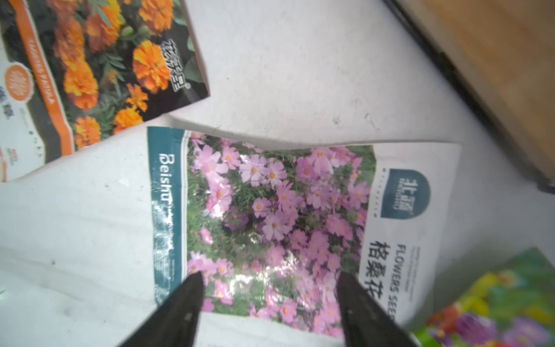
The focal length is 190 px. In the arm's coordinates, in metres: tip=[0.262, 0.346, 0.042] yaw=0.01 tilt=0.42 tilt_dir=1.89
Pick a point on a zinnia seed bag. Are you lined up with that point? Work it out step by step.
Zinnia seed bag: pixel (266, 219)
Spot straight below the gripper: (276, 265)
Error right in the picture ≈ -0.007 m
Error up in the picture ≈ 0.024 m
Picture right, in the arm's axes = (cos(yaw), sin(yaw)) = (cos(0.01), sin(0.01)) = (1.000, 0.010)
Picture up, in the arm's axes = (-sin(yaw), cos(yaw)) = (-0.010, 1.000)
Move = error right × picture right + error up × picture up = -0.007 × (1.000, 0.010) + 0.024 × (-0.010, 1.000) = (-0.007, 0.024) m
Goal = tip + move = (0.262, 0.346) + (-0.007, 0.024) = (0.255, 0.370) m
Length of the move = √((-0.007)² + 0.024²) = 0.025 m
Lined up (within 0.02 m)? 0.025 ≥ 0.02, so no
